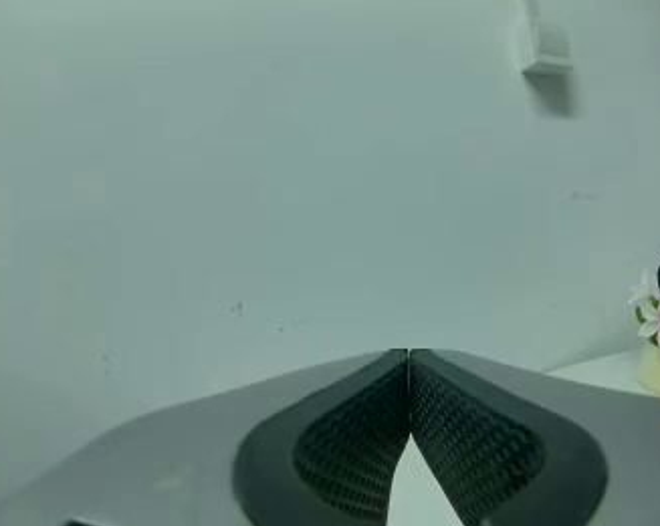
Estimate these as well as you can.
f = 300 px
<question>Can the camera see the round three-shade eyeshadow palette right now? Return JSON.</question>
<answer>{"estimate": false}</answer>
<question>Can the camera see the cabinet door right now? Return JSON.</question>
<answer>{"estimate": false}</answer>
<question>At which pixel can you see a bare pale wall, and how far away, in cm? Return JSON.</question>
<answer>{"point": [214, 91], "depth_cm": 38}</answer>
